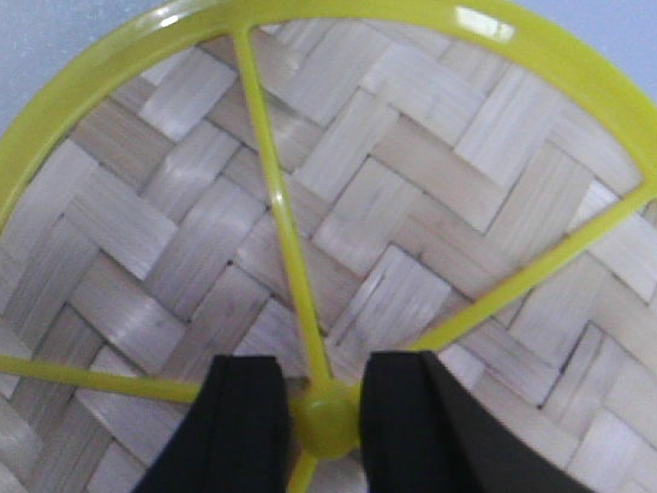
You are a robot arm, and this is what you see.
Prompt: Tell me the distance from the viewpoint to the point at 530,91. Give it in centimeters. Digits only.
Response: 14.9

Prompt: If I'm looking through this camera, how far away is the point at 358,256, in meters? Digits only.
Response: 0.138

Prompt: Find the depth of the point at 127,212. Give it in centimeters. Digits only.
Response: 14.5

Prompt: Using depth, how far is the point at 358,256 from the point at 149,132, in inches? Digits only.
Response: 2.4

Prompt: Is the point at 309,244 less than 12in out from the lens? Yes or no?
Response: Yes

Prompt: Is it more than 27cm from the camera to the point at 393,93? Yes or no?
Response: No

